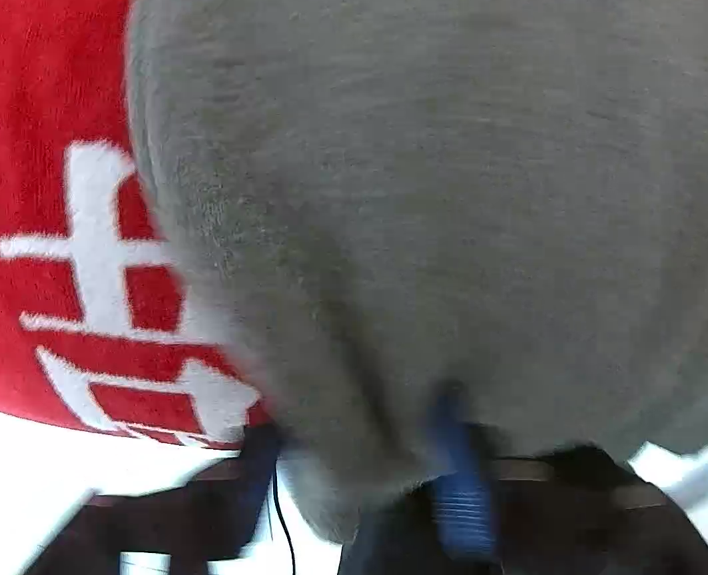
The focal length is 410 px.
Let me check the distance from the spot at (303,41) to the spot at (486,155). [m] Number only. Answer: 0.049
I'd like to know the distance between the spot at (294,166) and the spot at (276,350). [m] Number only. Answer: 0.048
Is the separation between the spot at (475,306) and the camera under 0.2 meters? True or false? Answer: true
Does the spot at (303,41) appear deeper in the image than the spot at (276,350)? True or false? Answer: false
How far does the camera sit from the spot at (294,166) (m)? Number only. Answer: 0.091
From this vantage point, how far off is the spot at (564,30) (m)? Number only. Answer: 0.075
